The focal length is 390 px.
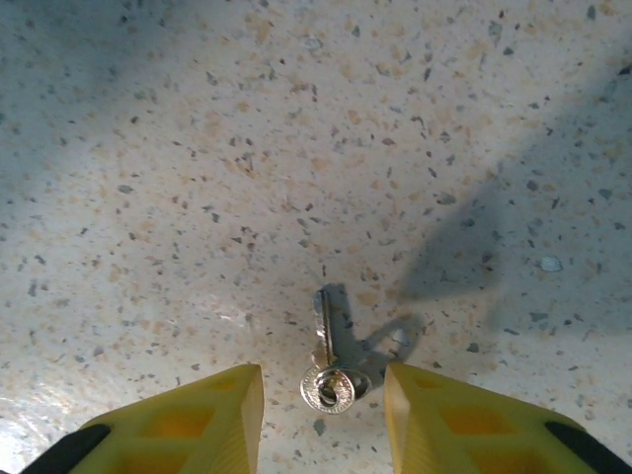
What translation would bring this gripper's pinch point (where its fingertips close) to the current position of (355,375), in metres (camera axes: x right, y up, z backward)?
(0.009, -0.003, -0.014)

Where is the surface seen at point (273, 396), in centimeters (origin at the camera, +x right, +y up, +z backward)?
(-1.3, -4.6, -11.3)

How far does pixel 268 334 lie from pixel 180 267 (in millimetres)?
33

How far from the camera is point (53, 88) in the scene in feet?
0.375

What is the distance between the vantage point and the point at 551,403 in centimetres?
9.9

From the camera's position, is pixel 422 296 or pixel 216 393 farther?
pixel 422 296

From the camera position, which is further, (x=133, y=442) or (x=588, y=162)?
(x=588, y=162)

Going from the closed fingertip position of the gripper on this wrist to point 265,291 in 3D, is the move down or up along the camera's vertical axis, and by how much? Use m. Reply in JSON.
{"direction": "up", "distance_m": 0.020}

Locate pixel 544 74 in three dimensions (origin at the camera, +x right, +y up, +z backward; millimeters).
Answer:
(54, 40, -91)

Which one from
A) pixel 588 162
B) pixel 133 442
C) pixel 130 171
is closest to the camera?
pixel 133 442

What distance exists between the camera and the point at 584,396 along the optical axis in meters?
0.098

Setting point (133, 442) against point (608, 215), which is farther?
point (608, 215)

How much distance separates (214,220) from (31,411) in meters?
0.095

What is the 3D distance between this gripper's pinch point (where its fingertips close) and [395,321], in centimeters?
2.6

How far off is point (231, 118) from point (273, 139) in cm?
1.3

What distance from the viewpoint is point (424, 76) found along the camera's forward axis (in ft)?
0.314

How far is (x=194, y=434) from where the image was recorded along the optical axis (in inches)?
2.91

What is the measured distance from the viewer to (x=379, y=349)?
0.106 meters

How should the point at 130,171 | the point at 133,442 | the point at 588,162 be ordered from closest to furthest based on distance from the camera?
the point at 133,442, the point at 588,162, the point at 130,171

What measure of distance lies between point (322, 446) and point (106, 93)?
0.121 m

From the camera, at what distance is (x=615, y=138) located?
90mm

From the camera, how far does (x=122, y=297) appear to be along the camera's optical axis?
0.387ft

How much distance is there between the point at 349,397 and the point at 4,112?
0.442ft

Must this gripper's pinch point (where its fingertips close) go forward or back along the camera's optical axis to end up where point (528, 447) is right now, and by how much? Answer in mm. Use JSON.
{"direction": "back", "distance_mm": 35}

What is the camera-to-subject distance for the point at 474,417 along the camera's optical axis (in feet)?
0.237

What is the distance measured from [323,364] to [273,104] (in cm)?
7.3

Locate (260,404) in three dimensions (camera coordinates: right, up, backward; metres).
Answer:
(-0.014, -0.039, -0.092)
